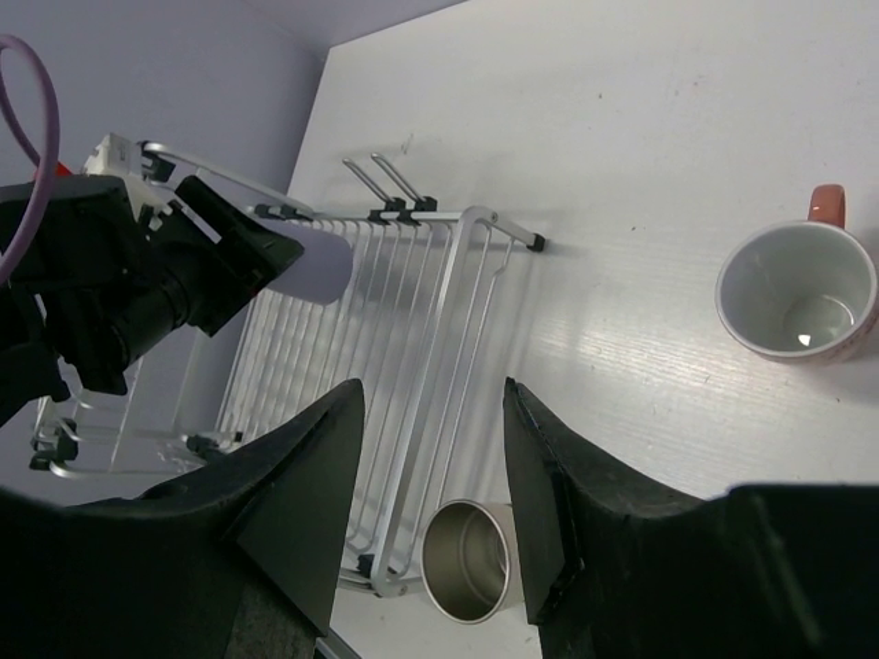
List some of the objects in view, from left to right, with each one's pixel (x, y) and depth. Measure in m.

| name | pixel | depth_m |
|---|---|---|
| metal dish rack | [415, 321] | 0.558 |
| metal cup | [470, 559] | 0.404 |
| white mug | [804, 291] | 0.313 |

